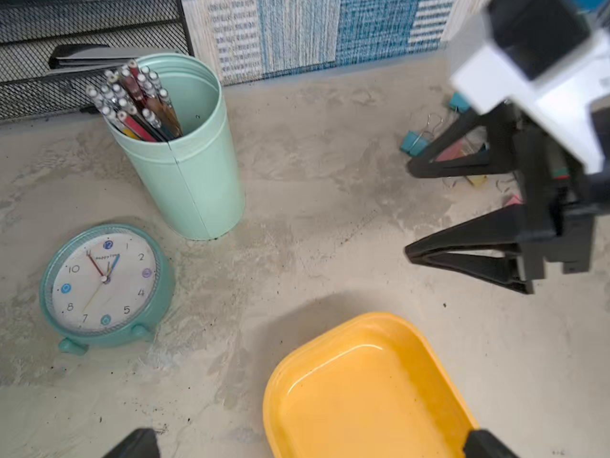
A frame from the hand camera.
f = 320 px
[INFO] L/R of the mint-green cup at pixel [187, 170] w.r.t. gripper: Left.
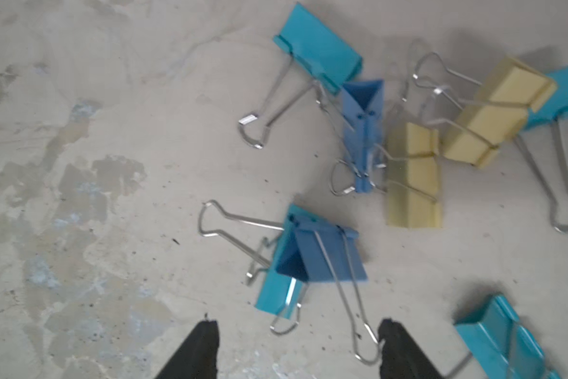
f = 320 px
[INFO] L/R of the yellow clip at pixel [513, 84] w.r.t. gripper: Right.
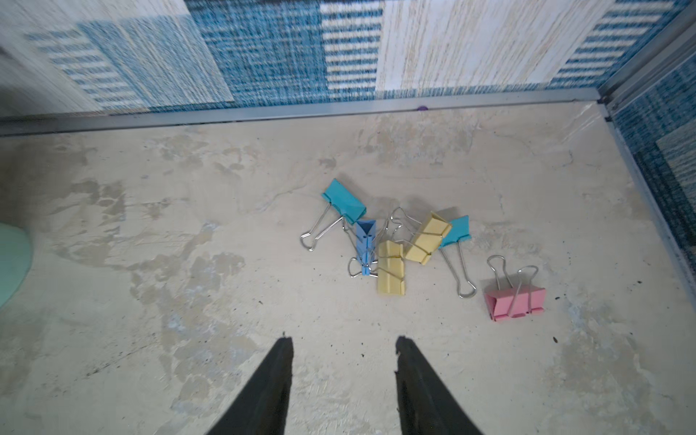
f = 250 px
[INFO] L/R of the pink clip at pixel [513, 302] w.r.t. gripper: Right.
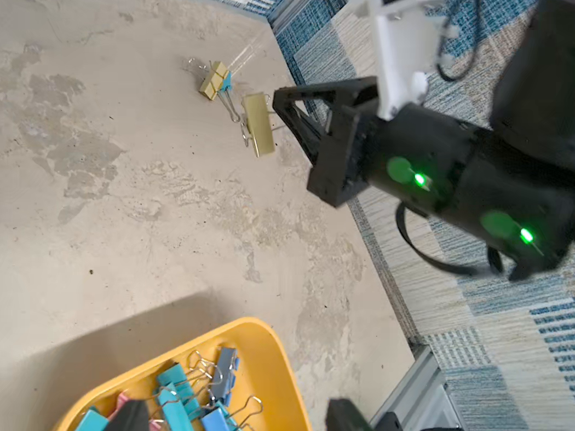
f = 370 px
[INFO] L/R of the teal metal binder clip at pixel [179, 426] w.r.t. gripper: Left.
